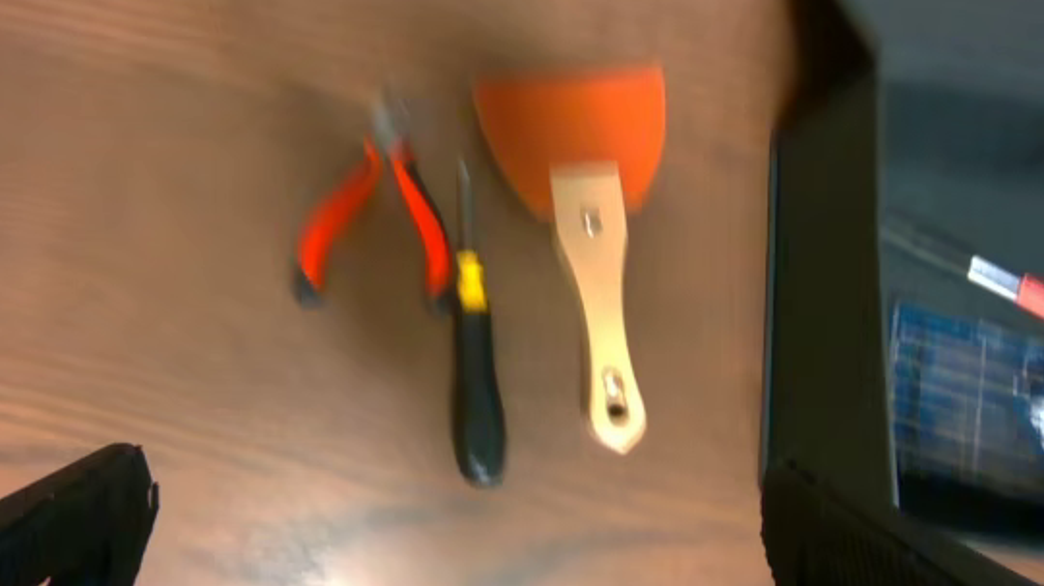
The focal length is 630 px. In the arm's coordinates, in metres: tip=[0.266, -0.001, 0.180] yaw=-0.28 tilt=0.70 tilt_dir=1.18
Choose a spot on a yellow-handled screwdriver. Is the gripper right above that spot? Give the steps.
Yellow-handled screwdriver: pixel (480, 434)
Where the gripper would land: (419, 436)
Error right in the picture ~ 0.025 m
Error up in the picture ~ 0.002 m
Picture right, in the arm's axes = (cos(yaw), sin(yaw)) = (cos(-0.28), sin(-0.28)) = (0.961, -0.276)
Picture up, in the arm's axes = (-sin(yaw), cos(yaw)) = (0.276, 0.961)
Move = error right * picture right + error up * picture up = 0.025 * (0.961, -0.276) + 0.002 * (0.276, 0.961) = (0.025, -0.005) m
Goal = tip + move = (0.266, -0.001) + (0.025, -0.005) = (0.291, -0.006) m
Distance to move = sqrt(0.025**2 + (-0.005)**2) = 0.025 m
Lined up (within 0.02 m)? 0.025 >= 0.02, so no
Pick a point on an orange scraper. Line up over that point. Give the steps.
Orange scraper: pixel (575, 126)
Where the gripper would land: (419, 436)
Error right in the picture ~ 0.071 m
Error up in the picture ~ 0.150 m
Picture right, in the arm's axes = (cos(yaw), sin(yaw)) = (cos(-0.28), sin(-0.28)) = (0.961, -0.276)
Picture up, in the arm's axes = (-sin(yaw), cos(yaw)) = (0.276, 0.961)
Move = error right * picture right + error up * picture up = 0.071 * (0.961, -0.276) + 0.150 * (0.276, 0.961) = (0.110, 0.125) m
Goal = tip + move = (0.266, -0.001) + (0.110, 0.125) = (0.376, 0.124) m
Distance to move = sqrt(0.110**2 + 0.125**2) = 0.167 m
Lined up to begin with (within 0.02 m)? 0.167 >= 0.02, so no
